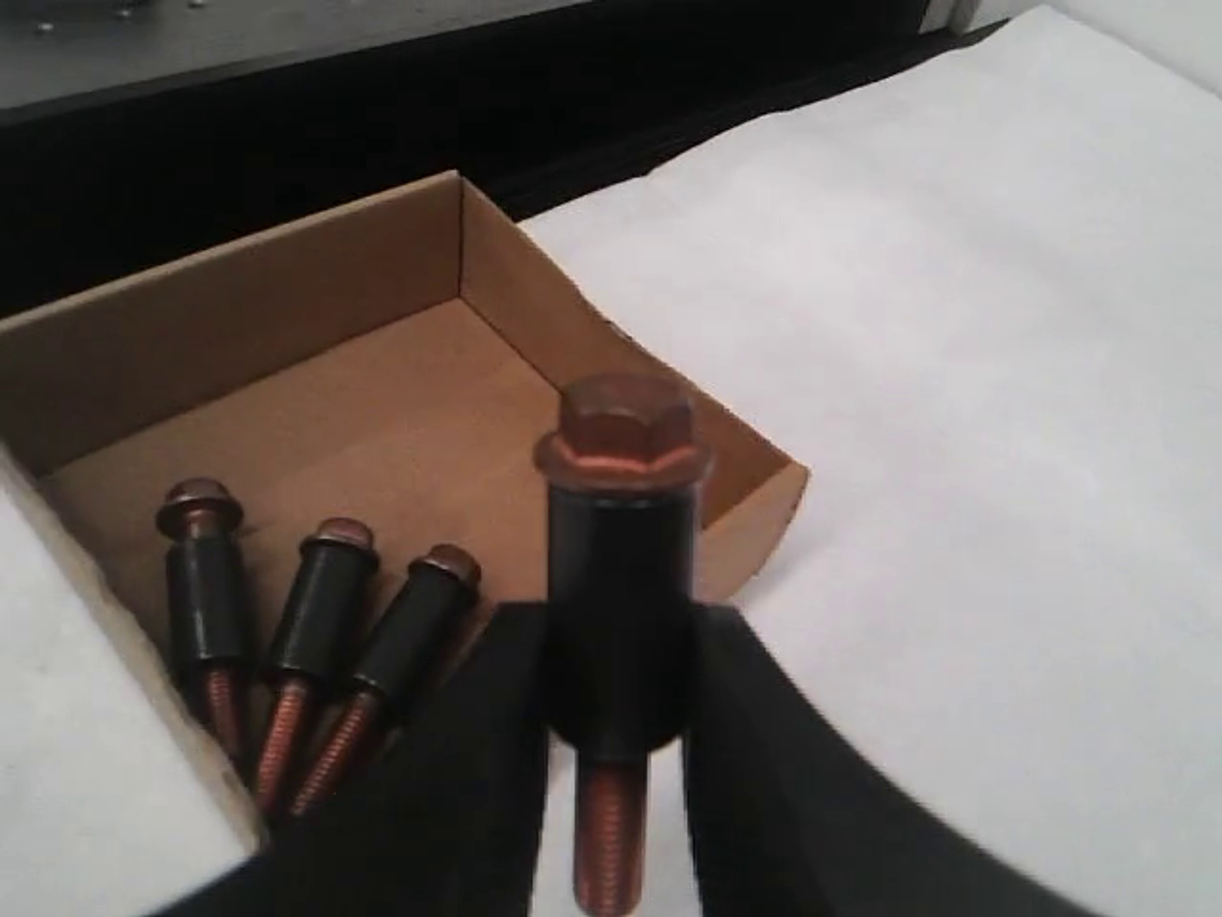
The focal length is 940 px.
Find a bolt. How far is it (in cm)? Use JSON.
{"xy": [405, 648], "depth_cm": 22.1}
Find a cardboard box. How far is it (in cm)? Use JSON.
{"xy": [363, 362], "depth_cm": 29.3}
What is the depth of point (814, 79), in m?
0.49
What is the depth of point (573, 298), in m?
0.27
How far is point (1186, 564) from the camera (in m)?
0.30
